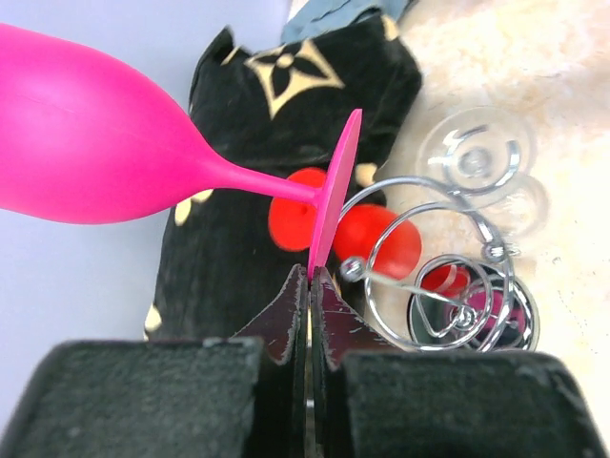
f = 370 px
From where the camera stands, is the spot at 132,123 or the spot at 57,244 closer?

Should be the spot at 132,123.

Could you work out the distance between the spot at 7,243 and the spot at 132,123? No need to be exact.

Just about 47 centimetres.

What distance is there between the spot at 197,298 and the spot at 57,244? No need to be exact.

Estimated: 24 centimetres.

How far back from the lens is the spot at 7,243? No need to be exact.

47 centimetres from the camera.

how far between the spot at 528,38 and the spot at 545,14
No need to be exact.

Somewhere around 3 centimetres.

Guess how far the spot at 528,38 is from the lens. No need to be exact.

It's roughly 49 centimetres from the lens.

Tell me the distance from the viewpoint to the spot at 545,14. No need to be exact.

Maybe 49 centimetres.

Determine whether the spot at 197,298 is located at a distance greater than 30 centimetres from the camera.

Yes.

